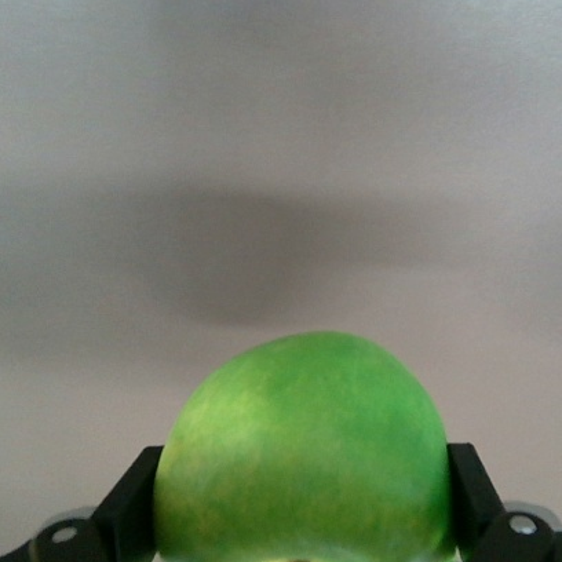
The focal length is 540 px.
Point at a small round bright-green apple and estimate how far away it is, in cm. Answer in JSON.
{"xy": [303, 475], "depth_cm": 12.2}
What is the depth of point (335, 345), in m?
0.16
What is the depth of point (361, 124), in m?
0.26
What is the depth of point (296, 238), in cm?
29.8
